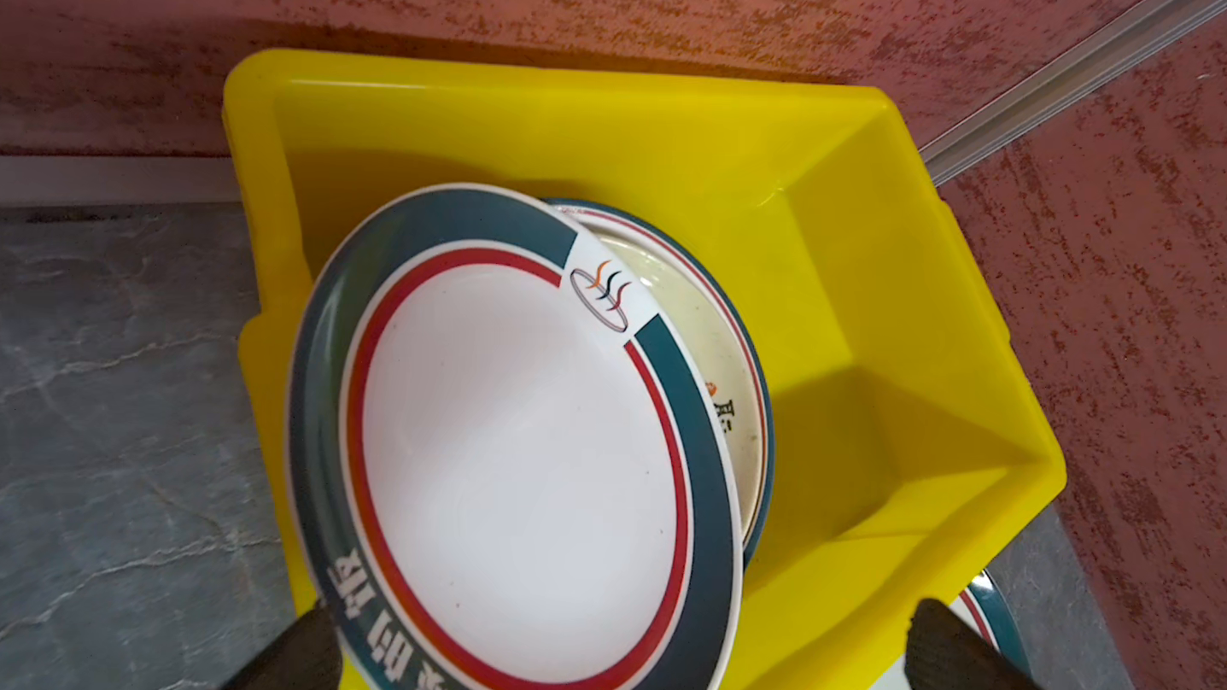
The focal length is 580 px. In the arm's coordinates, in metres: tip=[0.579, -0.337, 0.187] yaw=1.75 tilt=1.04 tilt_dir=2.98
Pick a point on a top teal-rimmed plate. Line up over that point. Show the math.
Top teal-rimmed plate: at (520, 482)
Where the gripper would land: (480, 629)
Gap right in the picture ≈ 0.011 m
Gap up in the picture ≈ 0.040 m
Picture right, in the arm's axes = (cos(yaw), sin(yaw)) = (cos(1.75), sin(1.75)) = (-0.178, 0.984)
Picture up, in the arm's axes = (-sin(yaw), cos(yaw)) = (-0.984, -0.178)
Move = gap right × picture right + gap up × picture up = 0.011 × (-0.178, 0.984) + 0.040 × (-0.984, -0.178) = (-0.041, 0.004) m
New position = tip + move = (0.579, -0.337) + (-0.041, 0.004) = (0.538, -0.333) m
Distance to move = √((-0.041)² + 0.004²) = 0.041 m
Lined up before the move (within 0.02 m)? 0.041 ≥ 0.02, so no
